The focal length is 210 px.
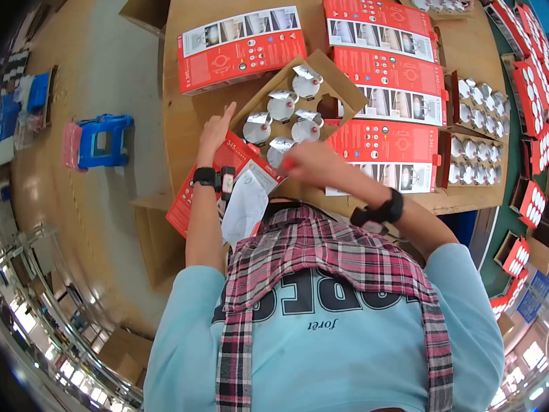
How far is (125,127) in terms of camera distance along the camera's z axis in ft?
3.647

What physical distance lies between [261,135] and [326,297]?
1.211ft

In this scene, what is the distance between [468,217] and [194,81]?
5.128 ft

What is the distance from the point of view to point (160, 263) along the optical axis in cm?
116.3

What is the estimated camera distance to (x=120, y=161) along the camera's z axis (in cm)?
123.1

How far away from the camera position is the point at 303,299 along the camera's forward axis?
0.180 m

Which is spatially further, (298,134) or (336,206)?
(336,206)

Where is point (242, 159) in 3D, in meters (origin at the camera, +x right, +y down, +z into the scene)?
(-0.070, -0.100, 0.447)

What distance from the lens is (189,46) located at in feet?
1.251

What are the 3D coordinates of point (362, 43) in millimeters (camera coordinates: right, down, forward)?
(198, -381, 354)

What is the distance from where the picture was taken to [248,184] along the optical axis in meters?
0.455

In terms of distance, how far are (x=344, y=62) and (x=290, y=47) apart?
0.420 feet

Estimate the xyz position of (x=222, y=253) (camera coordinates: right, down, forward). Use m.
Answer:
(-0.096, 0.087, 0.374)

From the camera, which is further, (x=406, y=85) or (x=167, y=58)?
(x=167, y=58)

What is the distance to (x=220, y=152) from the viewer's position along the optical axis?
0.471 meters

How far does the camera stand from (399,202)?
0.916 feet

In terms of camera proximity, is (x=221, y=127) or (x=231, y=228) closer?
(x=221, y=127)

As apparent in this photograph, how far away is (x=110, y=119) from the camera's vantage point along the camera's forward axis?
38.06 inches

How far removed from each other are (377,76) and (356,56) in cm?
6.9

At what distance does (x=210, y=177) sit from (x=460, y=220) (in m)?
1.487

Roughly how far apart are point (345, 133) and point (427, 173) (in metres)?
0.254
